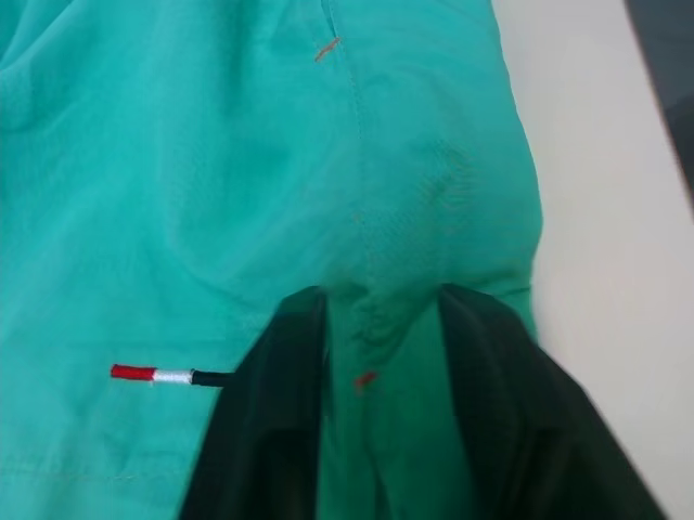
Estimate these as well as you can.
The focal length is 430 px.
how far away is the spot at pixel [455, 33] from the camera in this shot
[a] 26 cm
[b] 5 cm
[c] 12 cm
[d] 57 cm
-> c
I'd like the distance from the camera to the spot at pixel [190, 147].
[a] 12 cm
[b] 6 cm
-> a
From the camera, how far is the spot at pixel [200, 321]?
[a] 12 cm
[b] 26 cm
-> a
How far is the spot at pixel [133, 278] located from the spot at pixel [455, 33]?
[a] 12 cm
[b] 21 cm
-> a
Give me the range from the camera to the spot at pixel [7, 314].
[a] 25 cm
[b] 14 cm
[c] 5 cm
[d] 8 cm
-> b
